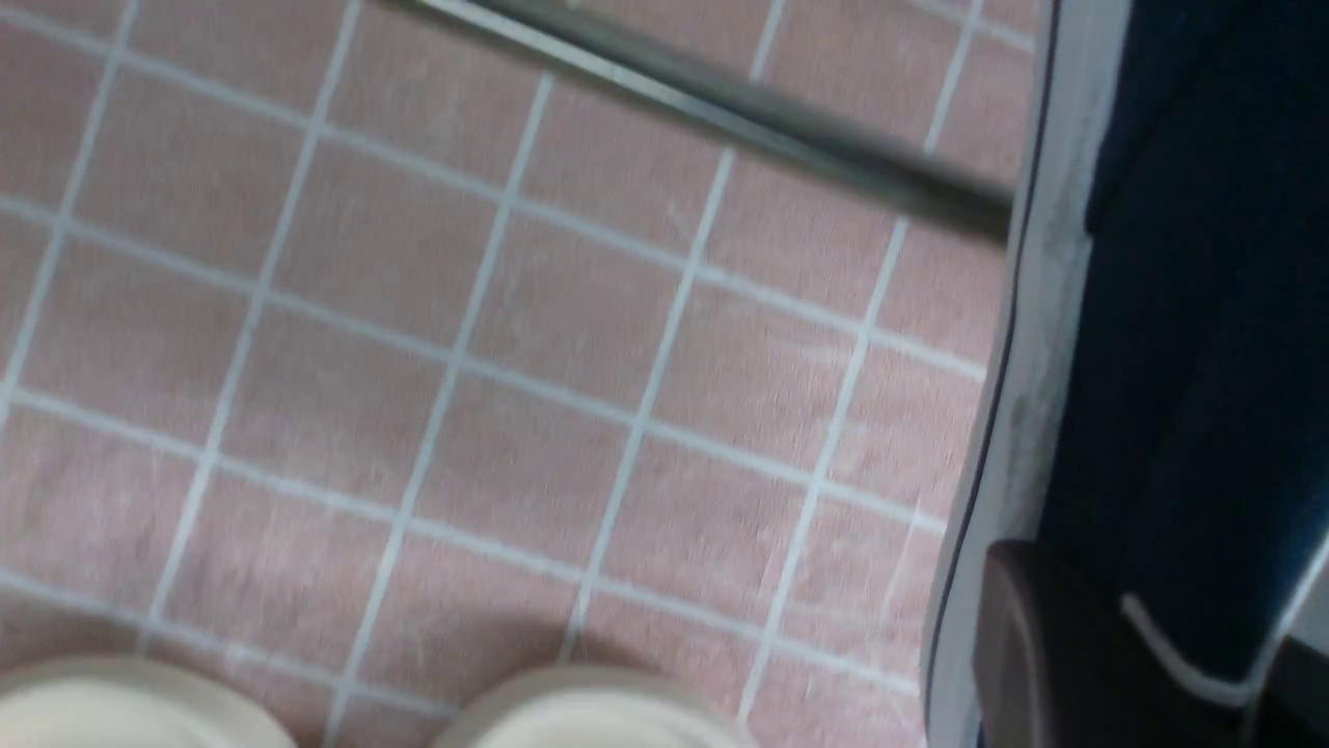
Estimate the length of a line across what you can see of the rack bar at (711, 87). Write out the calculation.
True size ~ 1.6 cm
Opposite edges: (696, 126), (721, 65)
Size in pixels = sqrt((721 - 696)**2 + (126 - 65)**2) = 66 px
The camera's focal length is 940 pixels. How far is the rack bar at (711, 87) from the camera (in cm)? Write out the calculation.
Depth = focal length * true size / size in pixels = 940 * 1.6 / 66 = 22.8 cm
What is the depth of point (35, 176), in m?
0.23
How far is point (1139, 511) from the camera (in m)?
0.10
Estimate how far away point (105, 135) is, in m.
0.23
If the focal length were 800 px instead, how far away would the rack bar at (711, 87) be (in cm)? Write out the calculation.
Depth = focal length * true size / size in pixels = 800 * 1.6 / 66 = 19.4 cm
